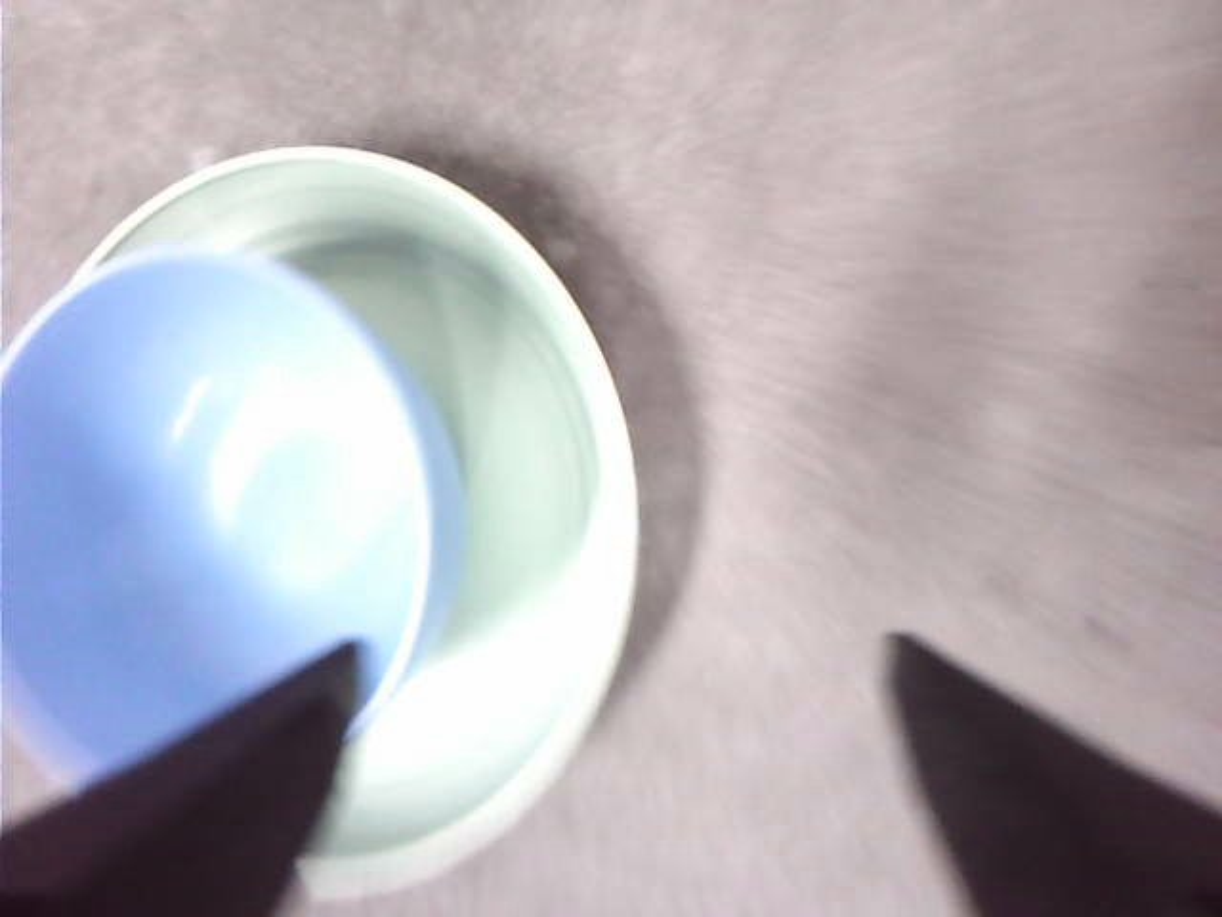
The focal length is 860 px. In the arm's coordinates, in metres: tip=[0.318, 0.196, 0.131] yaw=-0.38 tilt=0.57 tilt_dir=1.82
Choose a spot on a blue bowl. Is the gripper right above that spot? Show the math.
Blue bowl: at (231, 488)
Going straight down, the gripper lands at: (765, 606)
Error right in the image: about -0.146 m
Error up in the image: about 0.028 m
Image right, in the arm's axes = (cos(yaw), sin(yaw)) = (cos(-0.38), sin(-0.38)) = (0.929, -0.371)
Image up, in the arm's axes = (-sin(yaw), cos(yaw)) = (0.371, 0.929)
Move = error right * image right + error up * image up = -0.146 * (0.929, -0.371) + 0.028 * (0.371, 0.929) = (-0.125, 0.080) m
New position = tip + move = (0.318, 0.196) + (-0.125, 0.080) = (0.193, 0.276) m
Length of the move = sqrt((-0.125)^2 + 0.080^2) = 0.148 m
Lined up (within 0.02 m)? 0.148 >= 0.02, so no
